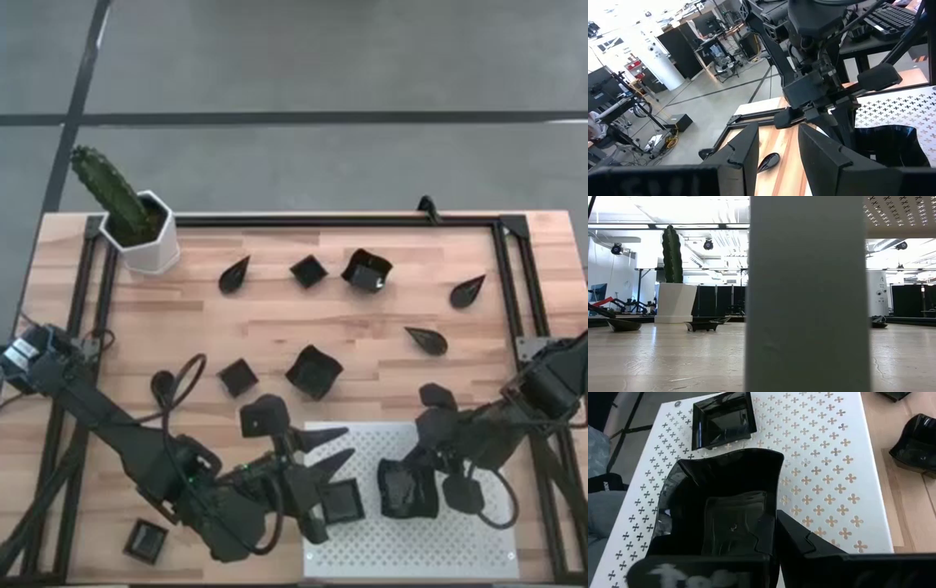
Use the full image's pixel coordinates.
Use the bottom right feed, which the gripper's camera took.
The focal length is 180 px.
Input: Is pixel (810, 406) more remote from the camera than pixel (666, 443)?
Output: No
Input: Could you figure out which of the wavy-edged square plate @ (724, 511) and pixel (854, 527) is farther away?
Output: The wavy-edged square plate @ (724, 511)
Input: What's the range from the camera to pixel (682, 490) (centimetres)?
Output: About 13.7 cm
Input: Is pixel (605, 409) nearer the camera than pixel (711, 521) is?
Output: No
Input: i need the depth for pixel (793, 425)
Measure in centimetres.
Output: About 16.2 cm
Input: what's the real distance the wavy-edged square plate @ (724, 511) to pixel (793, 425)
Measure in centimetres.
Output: About 9.9 cm
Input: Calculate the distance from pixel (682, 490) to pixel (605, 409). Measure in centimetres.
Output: About 299.4 cm
